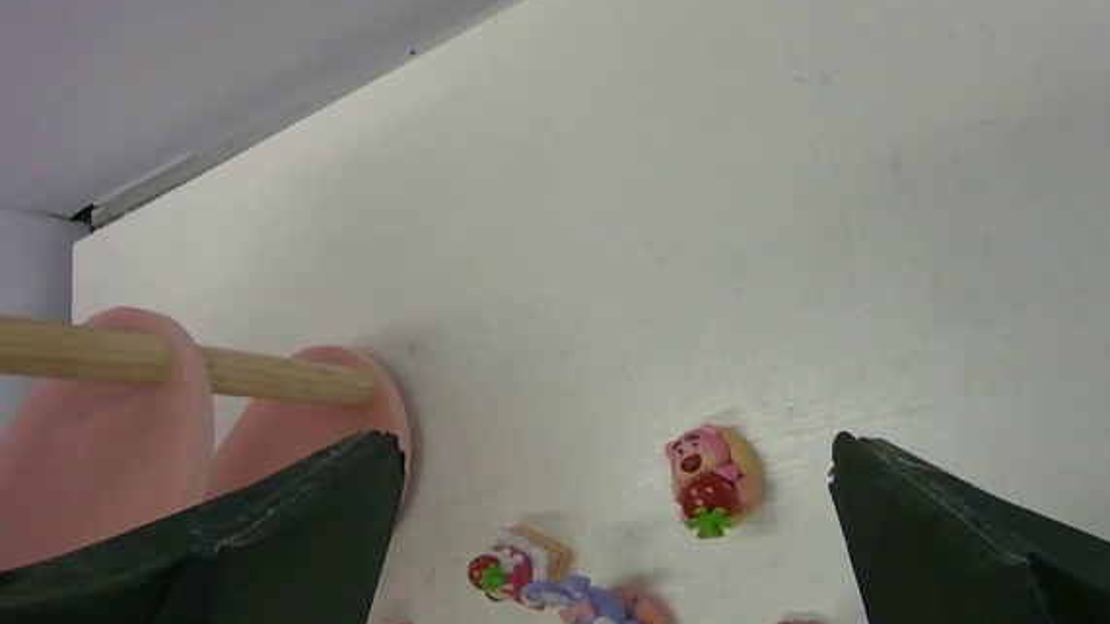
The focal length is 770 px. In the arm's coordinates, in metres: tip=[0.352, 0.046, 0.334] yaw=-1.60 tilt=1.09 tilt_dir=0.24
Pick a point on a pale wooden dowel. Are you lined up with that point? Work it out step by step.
Pale wooden dowel: at (35, 350)
Where the gripper would land if lowered straight down: (870, 413)
Error right in the picture ≈ -0.366 m
Error up in the picture ≈ 0.027 m
Picture right, in the arm's axes = (cos(yaw), sin(yaw)) = (cos(-1.60), sin(-1.60)) = (-0.029, -1.000)
Picture up, in the arm's axes = (-sin(yaw), cos(yaw)) = (1.000, -0.029)
Move = error right · picture right + error up · picture up = -0.366 · (-0.029, -1.000) + 0.027 · (1.000, -0.029) = (0.038, 0.365) m
New position = tip + move = (0.352, 0.046) + (0.038, 0.365) = (0.390, 0.411) m
Distance to move = √(0.038² + 0.365²) = 0.367 m
Lined up (within 0.02 m)? 0.367 ≥ 0.02, so no
